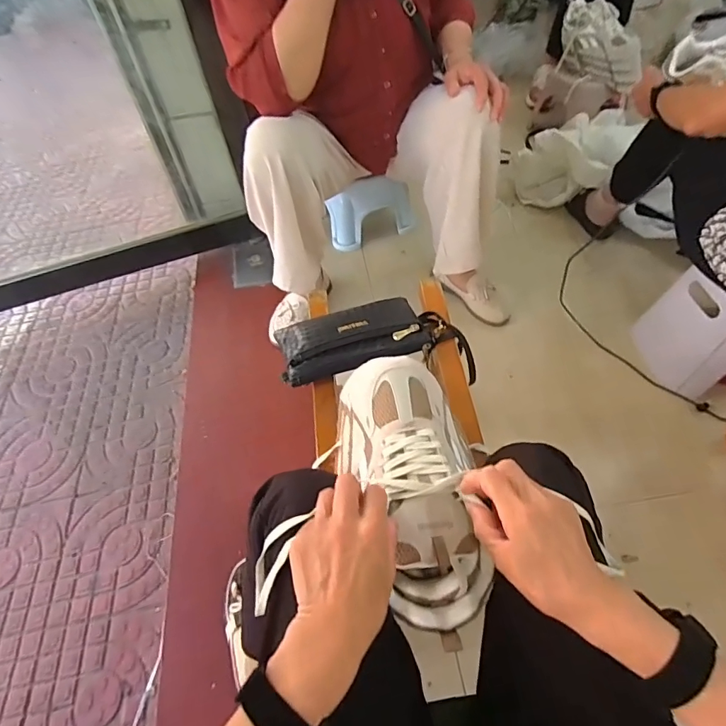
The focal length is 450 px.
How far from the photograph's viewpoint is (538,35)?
1.856 meters

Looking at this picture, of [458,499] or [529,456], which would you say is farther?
[529,456]

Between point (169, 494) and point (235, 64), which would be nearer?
point (235, 64)

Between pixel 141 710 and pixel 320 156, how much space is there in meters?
1.014

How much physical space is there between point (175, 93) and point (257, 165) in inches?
19.09

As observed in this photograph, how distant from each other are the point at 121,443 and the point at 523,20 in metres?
2.193

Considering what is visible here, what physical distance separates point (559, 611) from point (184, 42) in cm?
124.6

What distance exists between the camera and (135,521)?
0.916 metres

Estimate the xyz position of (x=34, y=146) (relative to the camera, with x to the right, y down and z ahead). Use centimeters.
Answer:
(-135.0, -88.8, 186.3)

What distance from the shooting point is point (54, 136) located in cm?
189.5

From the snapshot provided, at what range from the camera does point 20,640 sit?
2.692 ft

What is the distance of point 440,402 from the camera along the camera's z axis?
49.5 cm

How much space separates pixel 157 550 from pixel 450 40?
115.5cm

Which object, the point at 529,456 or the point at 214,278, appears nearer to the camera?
the point at 529,456

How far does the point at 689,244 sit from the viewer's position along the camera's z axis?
89.6cm

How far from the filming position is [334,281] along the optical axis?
1.278m

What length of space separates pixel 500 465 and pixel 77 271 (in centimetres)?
144.1

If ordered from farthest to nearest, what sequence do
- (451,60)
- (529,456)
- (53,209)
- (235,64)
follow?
(53,209), (451,60), (235,64), (529,456)

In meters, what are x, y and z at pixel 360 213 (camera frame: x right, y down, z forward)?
(-0.007, -0.411, 1.244)

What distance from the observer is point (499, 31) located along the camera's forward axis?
5.890ft

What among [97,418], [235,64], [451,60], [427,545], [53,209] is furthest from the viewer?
[53,209]

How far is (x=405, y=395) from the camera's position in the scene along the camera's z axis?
47.4cm

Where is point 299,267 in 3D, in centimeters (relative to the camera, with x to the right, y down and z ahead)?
(-13.2, -19.8, 94.4)
